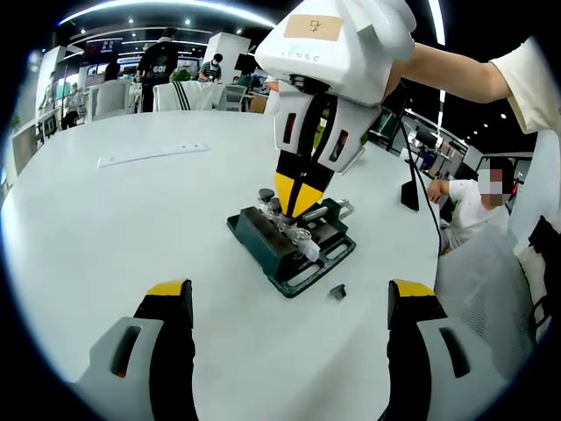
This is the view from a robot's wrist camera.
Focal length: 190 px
**Could you tell me how far apart the surface at column 359, row 223 and the surface at column 401, row 275 really are, in mm? Use a full sentence.**
The Euclidean distance from the surface at column 359, row 223 to the surface at column 401, row 275 measures 134 mm.

**what is distance of the surface at column 306, row 120 to the camera
(in mm) Use a full sentence.**
The camera sees the surface at column 306, row 120 at a depth of 140 mm.

**Distance of the surface at column 292, row 290 relative to the surface at column 424, row 161, in mm? Use a full sentence.**
A string stretched from the surface at column 424, row 161 to the surface at column 292, row 290 would measure 4641 mm.

**Compute the depth of the surface at column 424, row 161 in camera coordinates. (in mm) Use a full sentence.**
The camera is separated from the surface at column 424, row 161 by 3352 mm.

**From where this photo was taken, how far away is the surface at column 359, row 223, in mm? Use a full sentence.**
The estimated depth of the surface at column 359, row 223 from the camera is 340 mm.

**which is deeper the surface at column 236, row 96 or the surface at column 371, row 331
Use a full sentence.**
From the camera's viewpoint, the farther of the surface at column 236, row 96 and the surface at column 371, row 331 is the surface at column 236, row 96.

**How much distance separates the camera from the surface at column 401, row 275, in mm? Use a full sentence.**
Seen from the camera, the surface at column 401, row 275 lies at a depth of 243 mm.

**What's the camera's distance to the surface at column 292, row 290, in mm? Use a full sentence.**
The depth at the surface at column 292, row 290 is 179 mm.

